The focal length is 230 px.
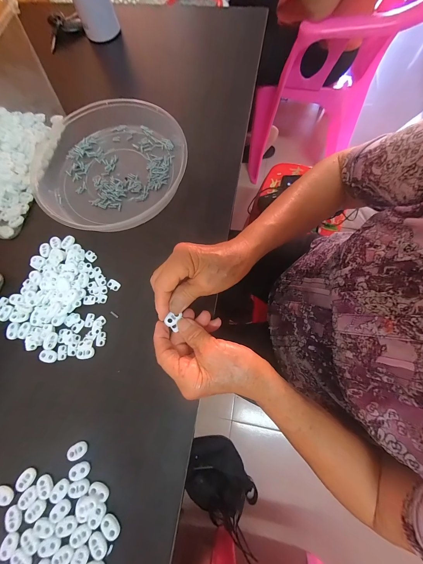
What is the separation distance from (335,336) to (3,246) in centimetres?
48.1

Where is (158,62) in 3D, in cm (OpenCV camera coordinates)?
(-15.1, -62.2, 64.4)

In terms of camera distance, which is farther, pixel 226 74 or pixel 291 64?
pixel 291 64

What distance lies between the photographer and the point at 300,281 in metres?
0.370

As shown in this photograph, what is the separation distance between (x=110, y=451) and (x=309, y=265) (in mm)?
382

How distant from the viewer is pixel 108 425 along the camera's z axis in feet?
0.970

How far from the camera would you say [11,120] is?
41.5 centimetres

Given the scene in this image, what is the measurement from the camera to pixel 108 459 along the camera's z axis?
0.272 metres

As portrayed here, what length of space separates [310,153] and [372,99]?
479mm

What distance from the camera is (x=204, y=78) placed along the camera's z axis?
68.4 centimetres

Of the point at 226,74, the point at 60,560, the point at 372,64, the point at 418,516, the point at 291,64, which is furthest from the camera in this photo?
the point at 372,64

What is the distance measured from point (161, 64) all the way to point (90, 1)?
9.56 inches

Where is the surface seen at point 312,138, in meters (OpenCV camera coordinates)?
(0.567, -0.812, 1.282)

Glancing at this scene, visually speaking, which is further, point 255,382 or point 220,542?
point 220,542

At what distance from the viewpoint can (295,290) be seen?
369 millimetres

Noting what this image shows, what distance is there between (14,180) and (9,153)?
0.059m

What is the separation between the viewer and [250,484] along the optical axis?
83.9 cm

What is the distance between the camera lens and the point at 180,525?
2.617 feet

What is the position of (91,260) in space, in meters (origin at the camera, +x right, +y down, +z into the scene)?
(-0.175, -0.031, 0.332)

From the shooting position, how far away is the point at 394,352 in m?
0.205

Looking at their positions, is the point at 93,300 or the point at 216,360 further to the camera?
the point at 93,300

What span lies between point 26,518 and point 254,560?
873 mm

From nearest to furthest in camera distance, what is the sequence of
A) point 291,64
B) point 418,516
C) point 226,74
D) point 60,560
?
1. point 418,516
2. point 60,560
3. point 226,74
4. point 291,64
